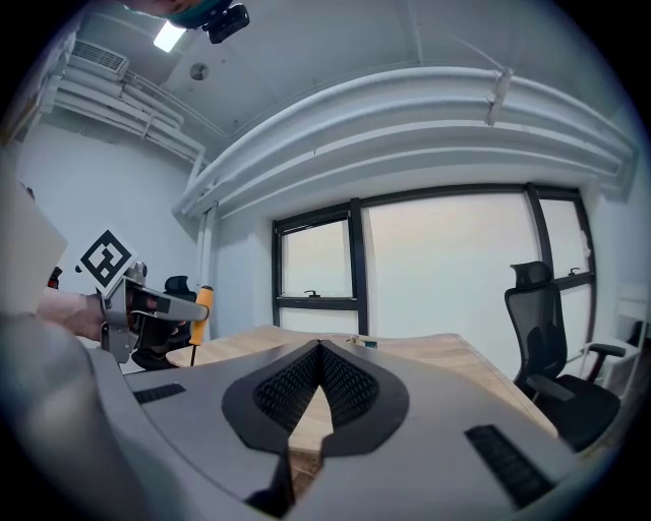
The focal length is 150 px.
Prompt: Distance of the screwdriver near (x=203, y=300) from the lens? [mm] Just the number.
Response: 206

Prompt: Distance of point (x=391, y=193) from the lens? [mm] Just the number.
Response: 1131

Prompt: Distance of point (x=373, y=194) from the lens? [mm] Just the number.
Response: 1166

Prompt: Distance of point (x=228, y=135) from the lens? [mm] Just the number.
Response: 1416

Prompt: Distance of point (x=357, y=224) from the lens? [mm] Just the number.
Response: 1194

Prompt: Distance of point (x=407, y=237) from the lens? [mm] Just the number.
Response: 1110

